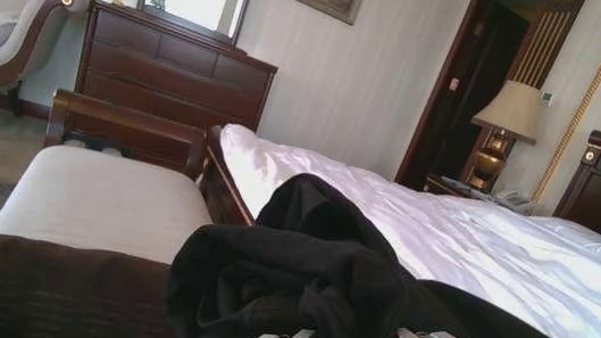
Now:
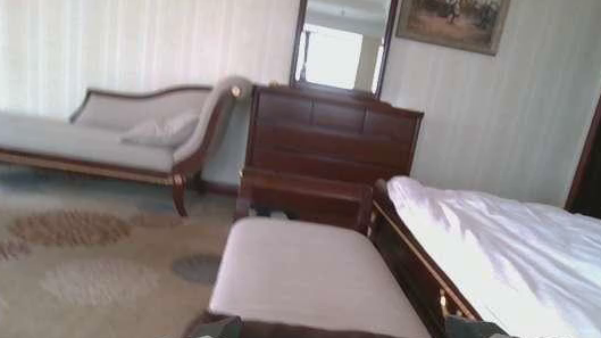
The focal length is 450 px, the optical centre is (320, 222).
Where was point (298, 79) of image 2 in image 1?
[150, 4]
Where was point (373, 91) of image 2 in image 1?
[229, 35]
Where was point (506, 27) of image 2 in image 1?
[365, 0]
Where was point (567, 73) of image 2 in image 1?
[412, 56]
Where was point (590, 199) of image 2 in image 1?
[415, 175]
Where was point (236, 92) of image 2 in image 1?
[67, 2]
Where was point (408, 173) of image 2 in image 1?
[255, 126]
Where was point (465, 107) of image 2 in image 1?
[319, 70]
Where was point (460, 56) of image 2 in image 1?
[320, 18]
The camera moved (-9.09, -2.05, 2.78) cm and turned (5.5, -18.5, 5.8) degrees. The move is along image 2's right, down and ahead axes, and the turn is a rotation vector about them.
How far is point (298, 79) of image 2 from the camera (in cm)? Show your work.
In image 1: (150, 4)
Lens distortion: small
Without the rotation = (150, 4) rotated by (-5.5, 18.5, -5.8) degrees = (289, 77)
Disparity in x = 289 − 298 = -9 px, too small to triangulate
Depth by eye ≈ 330.4 cm
